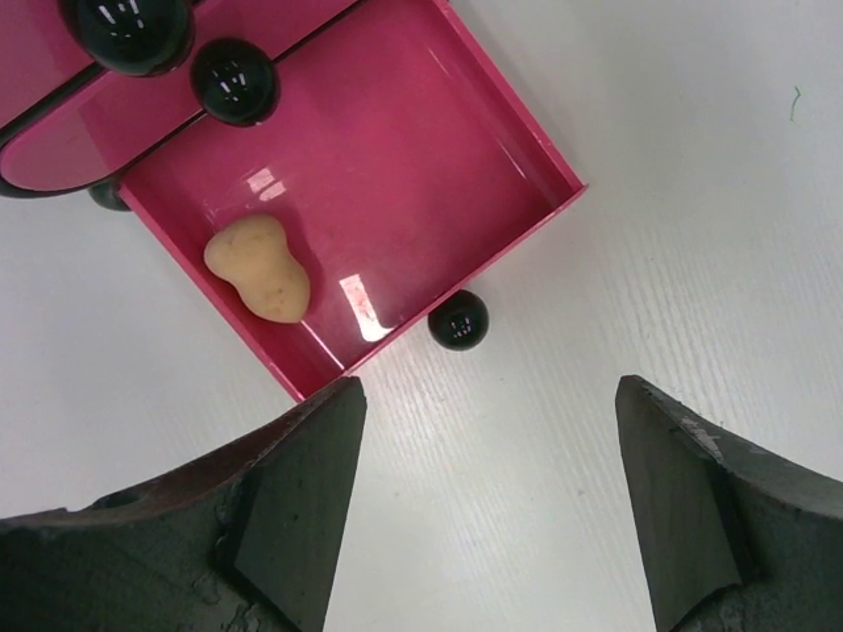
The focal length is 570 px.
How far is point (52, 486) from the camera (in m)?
0.322
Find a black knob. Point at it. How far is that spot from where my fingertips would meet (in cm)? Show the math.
Where the fingertips would meet: pixel (488, 389), depth: about 14.9 cm
Black knob: pixel (233, 66), depth: about 19.7 cm
Forward = object depth - fingertip depth = 19.7 - 14.9 = 4.8 cm
Right of the fingertips: about -8.9 cm
Down from the fingertips: about -10.6 cm
Total distance = sqrt(forward^2 + right^2 + down^2) = sqrt(4.8^2 + (-8.9)^2 + (-10.6)^2) = 14.6 cm
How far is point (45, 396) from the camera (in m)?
0.316
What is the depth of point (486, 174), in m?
0.293
